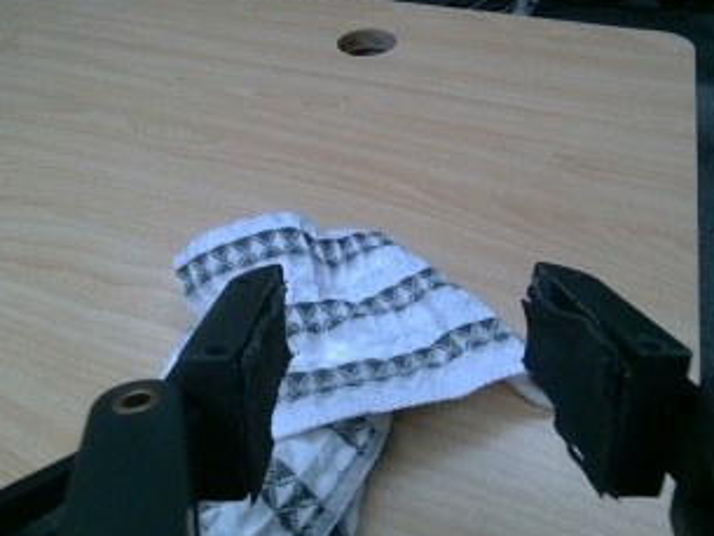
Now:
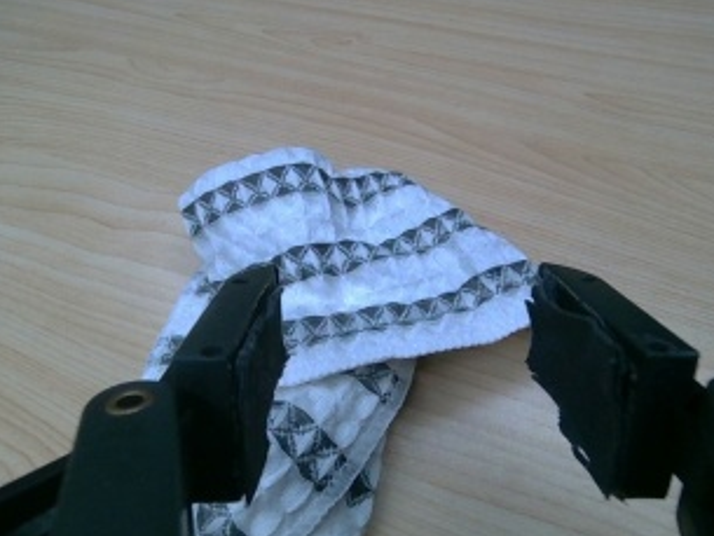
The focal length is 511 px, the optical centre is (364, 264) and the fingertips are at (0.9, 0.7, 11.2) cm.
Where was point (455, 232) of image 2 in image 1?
[429, 291]
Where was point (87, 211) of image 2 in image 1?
[87, 268]
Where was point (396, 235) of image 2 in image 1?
[375, 293]
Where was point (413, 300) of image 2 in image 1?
[389, 356]
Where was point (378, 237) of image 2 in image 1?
[358, 295]
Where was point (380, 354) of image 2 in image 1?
[357, 409]
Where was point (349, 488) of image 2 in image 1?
out of view
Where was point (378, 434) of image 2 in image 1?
[355, 484]
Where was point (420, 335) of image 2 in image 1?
[394, 391]
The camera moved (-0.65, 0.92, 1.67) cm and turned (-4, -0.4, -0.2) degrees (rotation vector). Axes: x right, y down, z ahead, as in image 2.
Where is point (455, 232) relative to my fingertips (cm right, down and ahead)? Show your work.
Same point in image 1: (429, 291)
Lens distortion: small
With the camera's turn undone = (429, 291) rotated by (4, 0.4, 0.2) degrees = (433, 256)
Shift in y = 256 - 232 = 24 px
Pixels from centre = 256 - 264 = -8 px
Depth = (focal length * move down - pixels from centre * move ahead) / shift = (511 * 0.92 - (-8) * 1.67) / 24 = (470.12 - (-13.36)) / 24 = 483.48 / 24 = 20.1 cm
Right of the camera = (x - centre x) * depth / focal length = (455 - 364) * 20.1 / 511 = 3.6 cm
Down from the camera = (y - centre y) * depth / focal length = (232 - 264) * 20.1 / 511 = -1.3 cm
From the fingertips = (right, down, depth) - fingertips = (3.6, -1.3, 20.1) - (0.9, 0.7, 11.2) = (2.7, -2.0, 8.9) cm
Would closing now pinch that exact spot? no
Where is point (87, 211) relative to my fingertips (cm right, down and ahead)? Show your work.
Same point in image 1: (87, 268)
Lens distortion: small
With the camera's turn undone = (87, 268) rotated by (4, 0.4, 0.2) degrees = (91, 231)
Shift in y = 231 - 211 = 20 px
Pixels from centre = 231 - 264 = -33 px
Depth = (focal length * move down - pixels from centre * move ahead) / shift = (511 * 0.92 - (-33) * 1.67) / 20 = (470.12 - (-55.11)) / 20 = 525.23 / 20 = 26.3 cm
Right of the camera = (x - centre x) * depth / focal length = (87 - 364) * 26.3 / 511 = -14.3 cm
Down from the camera = (y - centre y) * depth / focal length = (211 - 264) * 26.3 / 511 = -2.7 cm
From the fingertips = (right, down, depth) - fingertips = (-14.3, -2.7, 26.3) - (0.9, 0.7, 11.2) = (-15.2, -3.4, 15.1) cm
Would closing now pinch that exact spot? no
